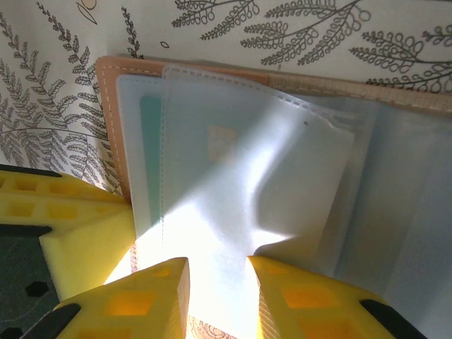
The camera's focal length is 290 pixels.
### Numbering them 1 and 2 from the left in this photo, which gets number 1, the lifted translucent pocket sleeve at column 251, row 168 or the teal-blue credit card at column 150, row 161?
the teal-blue credit card

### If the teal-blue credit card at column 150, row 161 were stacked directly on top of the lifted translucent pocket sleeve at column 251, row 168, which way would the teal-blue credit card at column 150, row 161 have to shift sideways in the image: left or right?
right

